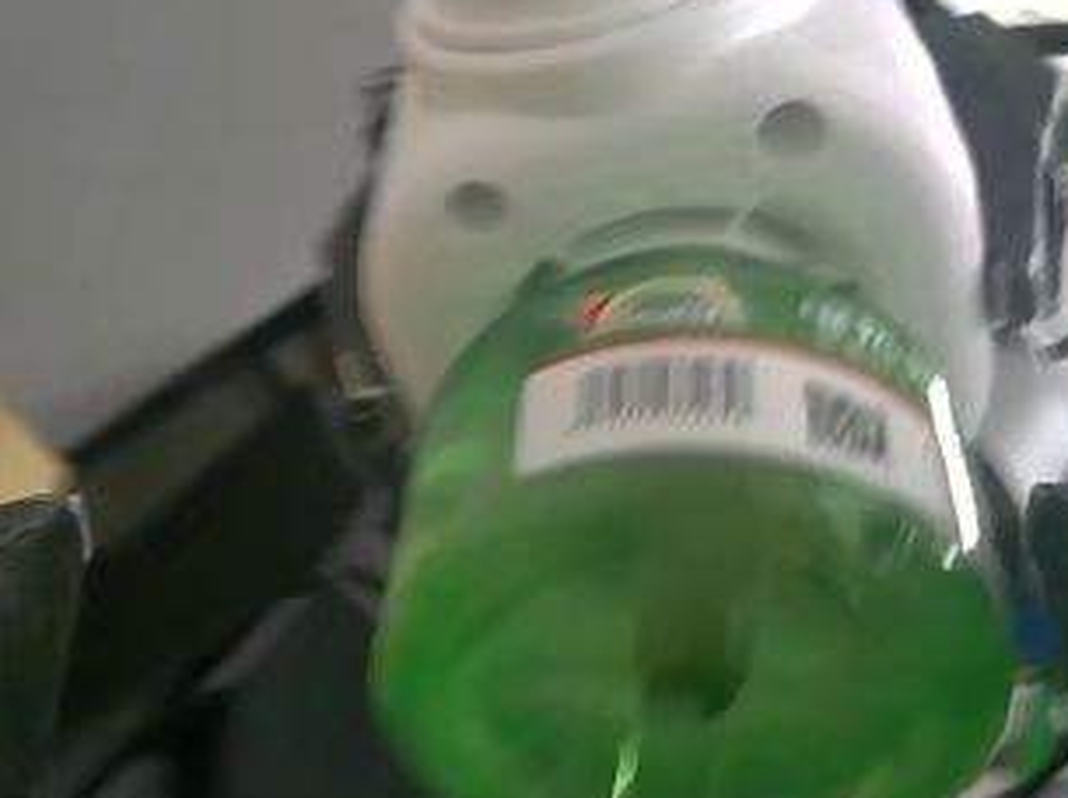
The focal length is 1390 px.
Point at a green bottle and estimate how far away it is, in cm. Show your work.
Position in the image: (698, 638)
Opposite edges: (406, 505), (1006, 628)
Apparent size = sqrt((1006 - 406)**2 + (628 - 505)**2) = 612 px
Real size ~ 4.2 cm
Distance = focal length * real size / apparent size = 1390 * 4.2 / 612 = 9.5 cm
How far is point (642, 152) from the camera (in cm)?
11.2
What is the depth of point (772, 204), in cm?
11.3
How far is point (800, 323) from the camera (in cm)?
9.6
